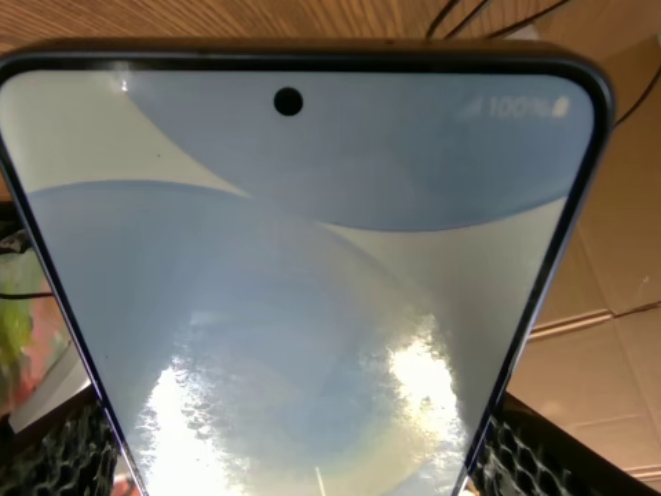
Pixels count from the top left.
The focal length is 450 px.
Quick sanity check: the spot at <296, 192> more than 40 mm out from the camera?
Yes.

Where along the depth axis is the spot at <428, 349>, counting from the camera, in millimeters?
About 77 mm.

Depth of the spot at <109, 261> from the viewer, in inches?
Roughly 2.6 in from the viewpoint.

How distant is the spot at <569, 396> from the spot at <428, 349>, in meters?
Around 0.947 m, point to point.

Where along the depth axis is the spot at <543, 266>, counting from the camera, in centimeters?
Estimated at 6.8 cm.

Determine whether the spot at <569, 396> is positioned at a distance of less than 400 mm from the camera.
No.

